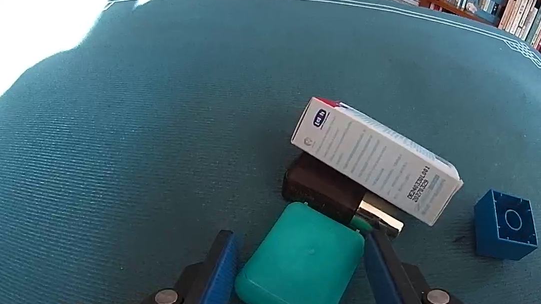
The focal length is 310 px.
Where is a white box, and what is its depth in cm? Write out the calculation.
Location: (399, 171)
Edges: (361, 184), (393, 130)
Span in pixels = √((393 − 361)² + (184 − 130)²) = 63 px
True span ≈ 2.6 cm
Distance from the camera = focal length × true span ÷ span in pixels = 310 × 2.6 ÷ 63 = 12.8 cm
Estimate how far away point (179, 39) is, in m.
0.248
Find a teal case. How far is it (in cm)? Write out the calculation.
Location: (297, 277)
Edges: (259, 246), (344, 291)
Span in pixels = √((344 − 259)² + (291 − 246)²) = 96 px
True span ≈ 3.6 cm
Distance from the camera = focal length × true span ÷ span in pixels = 310 × 3.6 ÷ 96 = 11.6 cm
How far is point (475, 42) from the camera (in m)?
0.343
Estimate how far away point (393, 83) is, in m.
0.234
